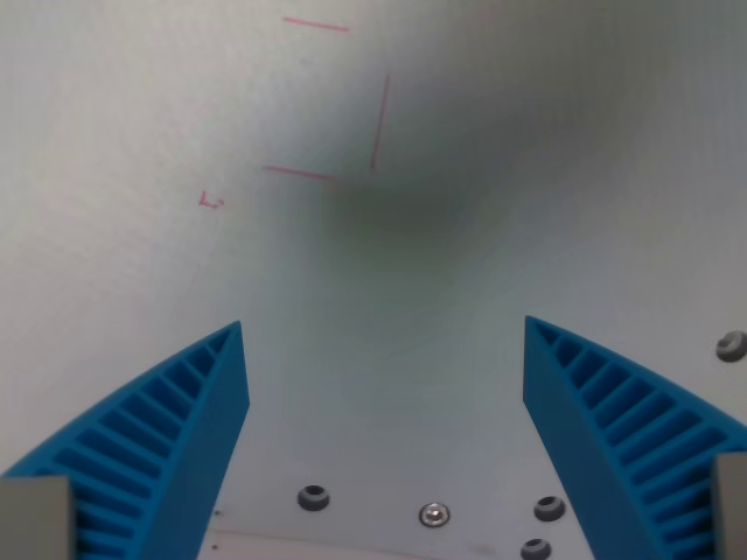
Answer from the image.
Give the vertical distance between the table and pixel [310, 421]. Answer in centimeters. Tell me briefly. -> Pixel [310, 421] is 0.0 cm above the table.
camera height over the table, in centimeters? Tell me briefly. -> The lens's height over the table is 33.1 cm.
